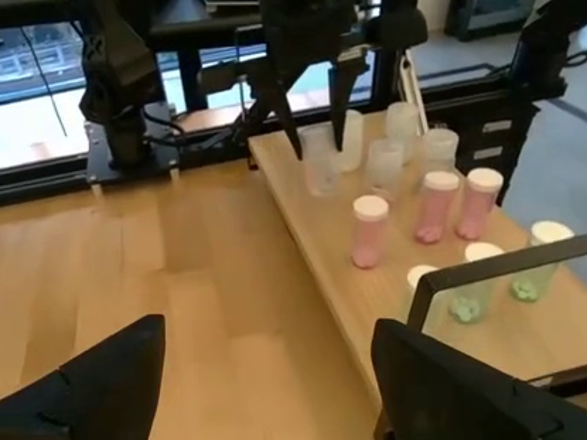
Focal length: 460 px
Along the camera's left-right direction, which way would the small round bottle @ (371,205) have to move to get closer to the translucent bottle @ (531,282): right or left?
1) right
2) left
1)
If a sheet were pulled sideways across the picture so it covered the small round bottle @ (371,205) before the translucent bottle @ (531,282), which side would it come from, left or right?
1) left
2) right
1)
